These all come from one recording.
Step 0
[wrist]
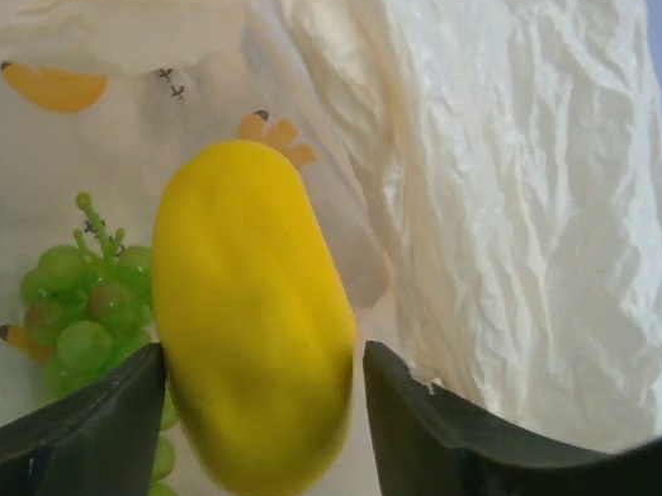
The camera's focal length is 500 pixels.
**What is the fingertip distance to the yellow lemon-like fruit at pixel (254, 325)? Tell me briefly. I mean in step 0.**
Roughly 1.1 in.

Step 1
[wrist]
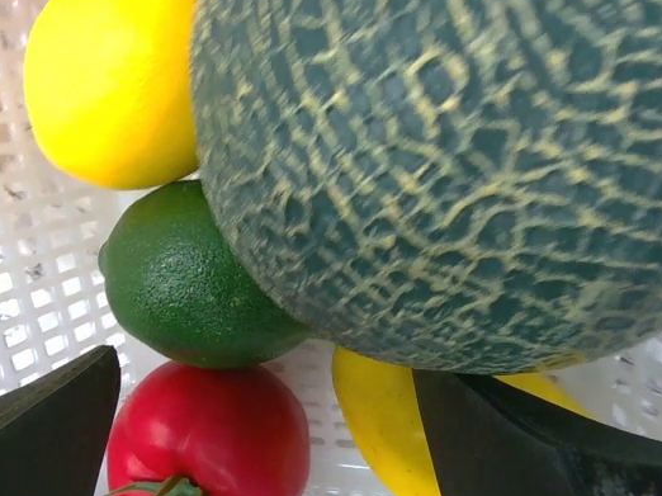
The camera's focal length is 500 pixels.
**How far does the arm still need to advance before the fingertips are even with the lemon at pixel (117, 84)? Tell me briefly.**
Around 1.7 in to go.

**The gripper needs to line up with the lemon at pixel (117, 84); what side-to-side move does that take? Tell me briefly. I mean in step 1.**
It comes to 1.5 in left.

